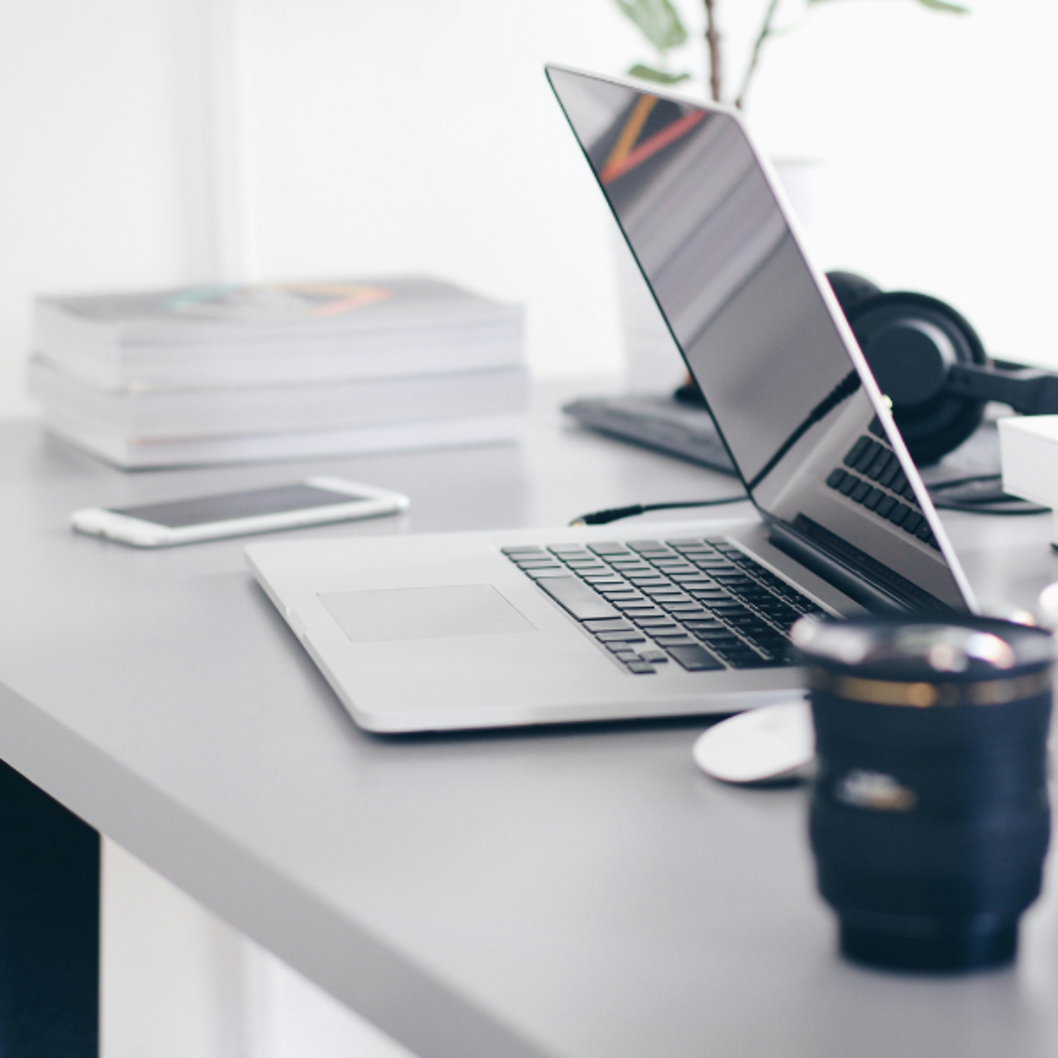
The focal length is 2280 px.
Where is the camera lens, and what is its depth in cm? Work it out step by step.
Location: (928, 783)
Opposite edges: (924, 621), (935, 967)
Apparent size = √((935 - 924)² + (967 - 621)²) = 346 px
Actual size ≈ 10.0 cm
Distance = focal length · actual size / apparent size = 2280 · 10.0 / 346 = 65.9 cm
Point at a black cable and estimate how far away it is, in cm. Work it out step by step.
Location: (648, 508)
Opposite edges: (570, 522), (746, 496)
Apparent size = √((746 - 570)² + (522 - 496)²) = 178 px
Actual size ≈ 8.8 cm
Distance = focal length · actual size / apparent size = 2280 · 8.8 / 178 = 112.7 cm
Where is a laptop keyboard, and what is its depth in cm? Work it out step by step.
Location: (669, 600)
Opposite edges: (503, 551), (817, 610)
Apparent size = √((817 - 503)² + (610 - 551)²) = 319 px
Actual size ≈ 13.2 cm
Distance = focal length · actual size / apparent size = 2280 · 13.2 / 319 = 94.3 cm
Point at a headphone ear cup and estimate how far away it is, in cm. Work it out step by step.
Location: (919, 367)
Opposite edges: (891, 293), (951, 450)
Apparent size = √((951 - 891)² + (450 - 293)²) = 168 px
Actual size ≈ 9.0 cm
Distance = focal length · actual size / apparent size = 2280 · 9.0 / 168 = 122.1 cm
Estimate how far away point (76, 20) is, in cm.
158.5
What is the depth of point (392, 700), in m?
0.829
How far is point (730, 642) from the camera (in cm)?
88.5
